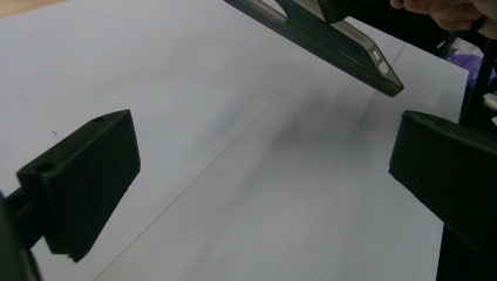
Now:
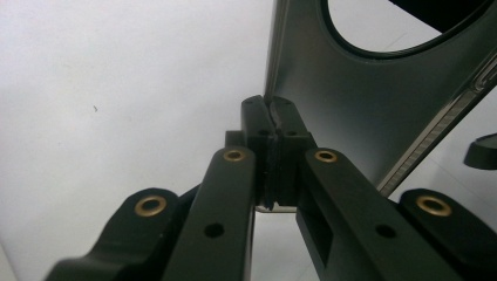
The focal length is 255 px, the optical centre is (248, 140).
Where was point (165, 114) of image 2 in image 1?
hidden
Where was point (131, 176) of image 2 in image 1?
hidden
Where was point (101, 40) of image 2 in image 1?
[52, 67]
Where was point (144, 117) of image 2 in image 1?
hidden
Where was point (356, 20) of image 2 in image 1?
hidden
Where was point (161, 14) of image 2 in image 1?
[113, 37]
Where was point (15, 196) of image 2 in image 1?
out of view
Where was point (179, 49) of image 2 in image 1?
[136, 67]
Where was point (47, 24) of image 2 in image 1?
out of view
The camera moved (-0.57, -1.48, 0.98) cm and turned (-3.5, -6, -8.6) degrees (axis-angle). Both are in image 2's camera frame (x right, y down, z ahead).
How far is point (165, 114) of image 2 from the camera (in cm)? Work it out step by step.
In image 1: hidden, so can't triangulate
Estimated depth: about 23.1 cm
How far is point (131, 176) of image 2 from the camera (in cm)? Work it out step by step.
In image 1: hidden, so can't triangulate
Estimated depth: about 19.6 cm
